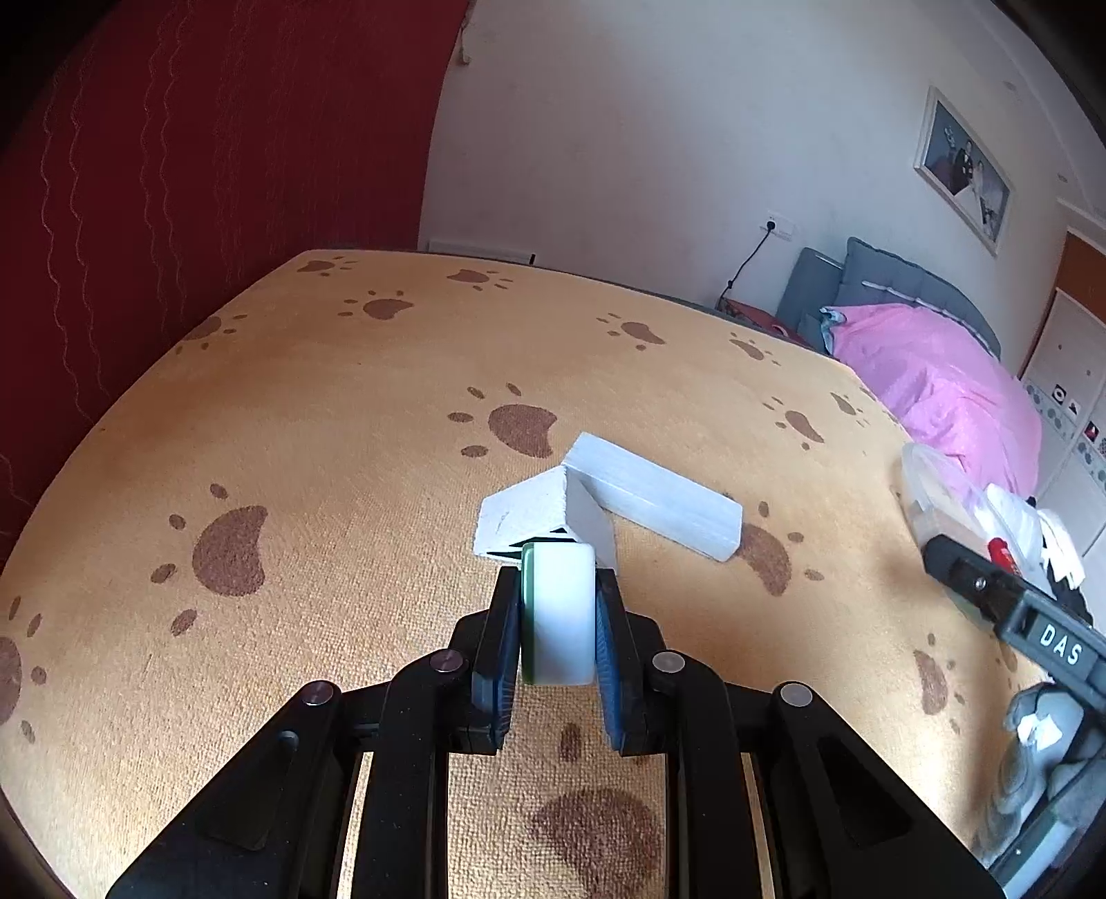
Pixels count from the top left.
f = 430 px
Q1. Okay, the plain wooden block at (551, 503) versus the long white block at (623, 482): which one's closer to the camera?
A1. the plain wooden block

Q2. what length is the long white block at (623, 482)
A2. around 0.088 m

Q3. How much is the distance from the long white block at (623, 482) to the plain wooden block at (551, 503)?
A3. around 0.048 m

